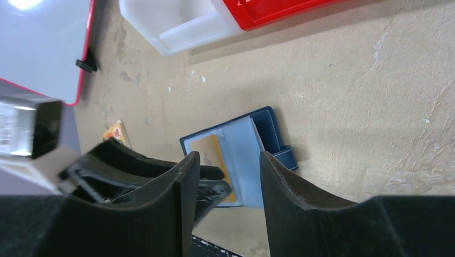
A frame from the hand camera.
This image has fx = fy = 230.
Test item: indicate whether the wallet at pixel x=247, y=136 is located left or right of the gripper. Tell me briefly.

It's right for the wallet at pixel x=247, y=136.

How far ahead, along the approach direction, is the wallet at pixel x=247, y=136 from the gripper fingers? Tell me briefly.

2.6 inches in the pointing direction.

